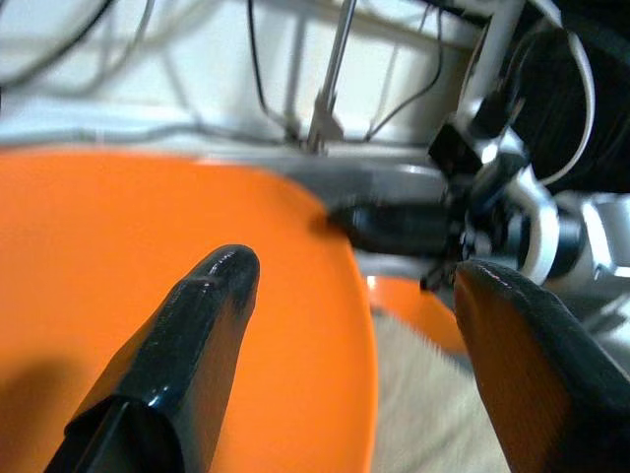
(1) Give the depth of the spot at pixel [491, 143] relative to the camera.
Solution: 24.2cm
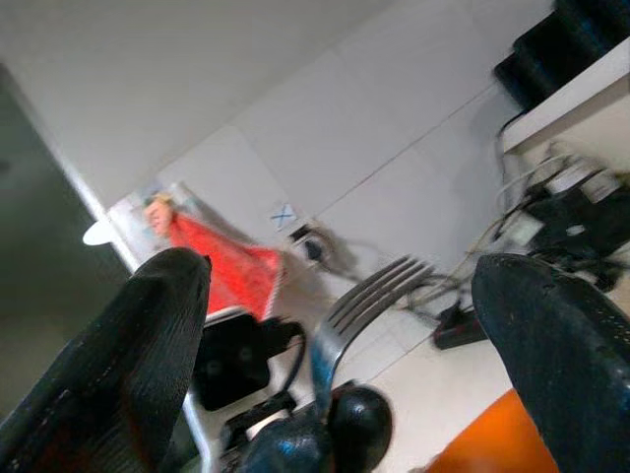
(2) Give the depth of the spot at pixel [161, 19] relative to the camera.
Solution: 87.8cm
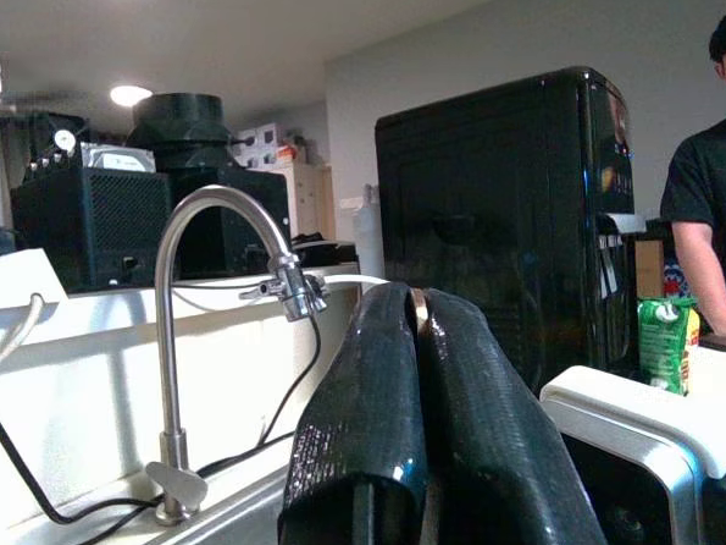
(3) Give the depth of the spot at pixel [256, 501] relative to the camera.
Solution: 53.9cm
